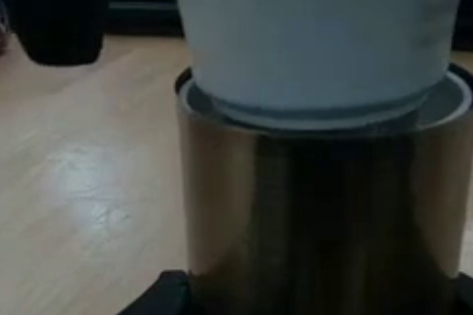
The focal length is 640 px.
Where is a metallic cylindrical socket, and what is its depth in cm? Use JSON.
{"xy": [324, 209], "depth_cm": 7.4}
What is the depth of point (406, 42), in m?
0.069
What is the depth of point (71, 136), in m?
0.278
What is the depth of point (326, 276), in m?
0.078
